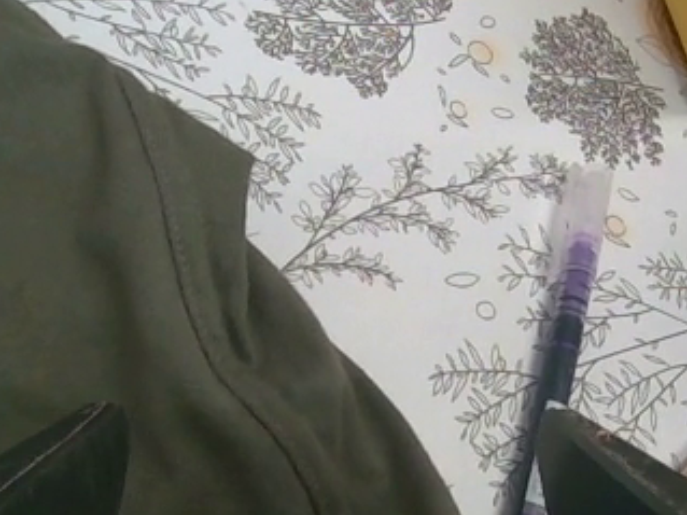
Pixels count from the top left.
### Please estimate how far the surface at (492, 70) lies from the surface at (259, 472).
Somewhere around 17.1 cm.

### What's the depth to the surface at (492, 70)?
I'd say 28.4 cm.

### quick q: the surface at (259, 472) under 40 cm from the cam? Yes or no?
Yes.

